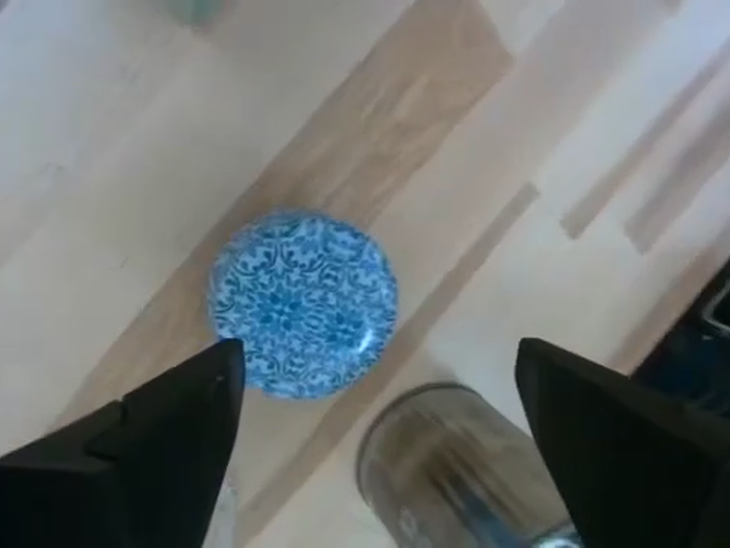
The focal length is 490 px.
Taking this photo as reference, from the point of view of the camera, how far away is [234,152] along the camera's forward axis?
0.18 metres

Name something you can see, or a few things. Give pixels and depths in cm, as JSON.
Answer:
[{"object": "blue patterned tin", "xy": [303, 306], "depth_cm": 16.3}]

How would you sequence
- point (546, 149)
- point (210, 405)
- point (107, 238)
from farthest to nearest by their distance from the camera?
point (546, 149) > point (107, 238) > point (210, 405)

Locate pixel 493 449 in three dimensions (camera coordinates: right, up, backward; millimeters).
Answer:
(49, -68, -192)

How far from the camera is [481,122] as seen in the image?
219mm

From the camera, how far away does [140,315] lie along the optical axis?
0.18 meters

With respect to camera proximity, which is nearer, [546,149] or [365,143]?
[365,143]

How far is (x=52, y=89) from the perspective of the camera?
151mm

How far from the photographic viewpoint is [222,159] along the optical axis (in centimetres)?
17.8

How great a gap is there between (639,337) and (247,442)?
0.760 ft

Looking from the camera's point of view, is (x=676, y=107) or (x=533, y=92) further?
(x=676, y=107)

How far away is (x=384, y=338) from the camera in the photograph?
6.96 inches

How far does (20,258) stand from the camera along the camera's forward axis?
15.9 centimetres

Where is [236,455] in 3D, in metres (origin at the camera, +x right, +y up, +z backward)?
(-0.056, -0.080, -0.212)

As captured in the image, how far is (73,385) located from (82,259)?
0.05 meters

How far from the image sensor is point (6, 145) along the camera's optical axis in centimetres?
15.0

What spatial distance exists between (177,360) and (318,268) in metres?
0.07

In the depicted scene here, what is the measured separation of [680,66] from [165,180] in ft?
0.85
